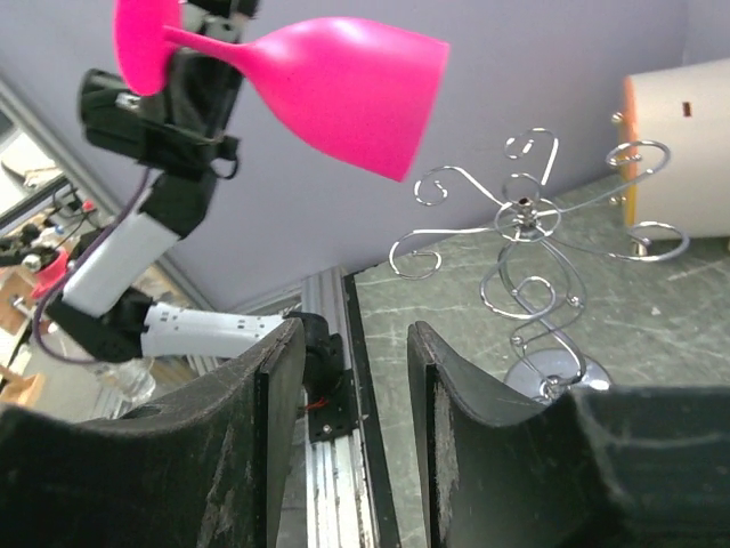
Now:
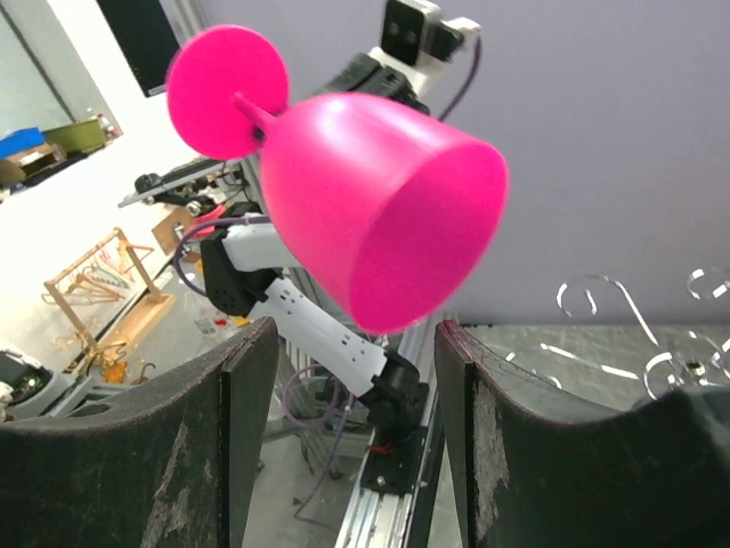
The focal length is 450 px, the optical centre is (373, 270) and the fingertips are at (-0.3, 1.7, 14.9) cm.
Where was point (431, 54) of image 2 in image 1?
[238, 9]
